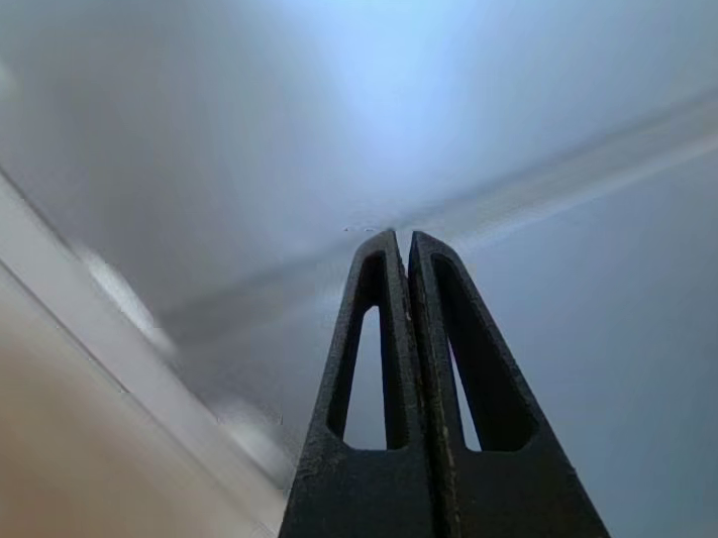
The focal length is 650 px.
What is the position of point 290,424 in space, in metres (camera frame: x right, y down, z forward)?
(-0.064, 0.144, 0.609)

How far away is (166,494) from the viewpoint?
72.9 cm

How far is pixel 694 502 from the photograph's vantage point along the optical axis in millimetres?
822

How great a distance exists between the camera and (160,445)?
2.219 ft

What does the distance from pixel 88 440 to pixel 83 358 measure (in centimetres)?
11.7

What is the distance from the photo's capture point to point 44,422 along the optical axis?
0.617 metres

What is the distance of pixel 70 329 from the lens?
1.816 feet

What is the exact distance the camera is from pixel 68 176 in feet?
1.455

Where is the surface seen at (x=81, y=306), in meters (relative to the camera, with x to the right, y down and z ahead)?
(-0.230, 0.030, 0.541)

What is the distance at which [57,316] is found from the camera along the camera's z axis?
0.540 m

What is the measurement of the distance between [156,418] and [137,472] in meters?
0.092

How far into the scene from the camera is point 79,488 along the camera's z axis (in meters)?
0.689

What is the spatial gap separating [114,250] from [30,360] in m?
0.162

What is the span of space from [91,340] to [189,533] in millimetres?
341
